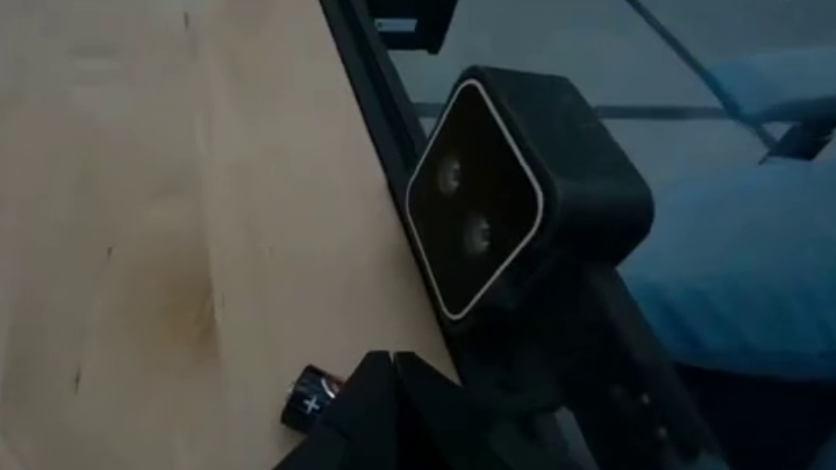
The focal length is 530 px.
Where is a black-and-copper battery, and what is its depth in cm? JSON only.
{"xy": [315, 387], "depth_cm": 12.1}
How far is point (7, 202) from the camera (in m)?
0.14
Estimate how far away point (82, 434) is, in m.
0.11
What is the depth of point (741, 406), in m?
0.53
